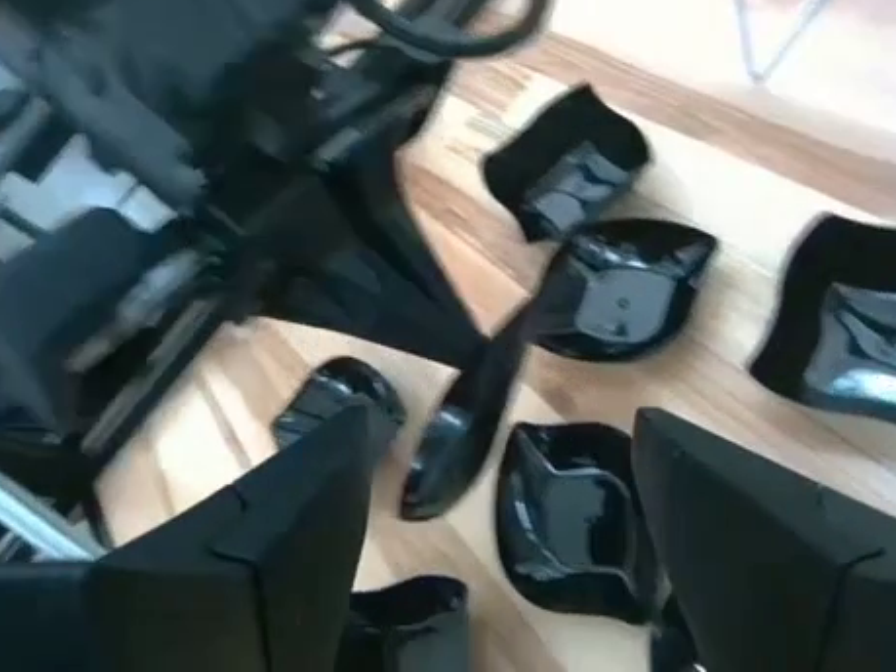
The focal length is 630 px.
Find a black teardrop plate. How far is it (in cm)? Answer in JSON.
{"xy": [893, 348], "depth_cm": 26.1}
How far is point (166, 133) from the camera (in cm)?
16.5
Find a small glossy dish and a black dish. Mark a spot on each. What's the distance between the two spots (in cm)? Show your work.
Small glossy dish: at (346, 381), depth ≈ 39.4 cm
Black dish: at (570, 532), depth ≈ 29.3 cm
Offset across the image ≈ 13.4 cm
Depth offset = 39.4 − 29.3 = 10.1 cm
Straight-line distance = √(offset across the image² + depth offset²) = √(13.4² + 10.1²) = 16.8 cm
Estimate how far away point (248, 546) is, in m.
0.061
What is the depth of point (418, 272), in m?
0.188
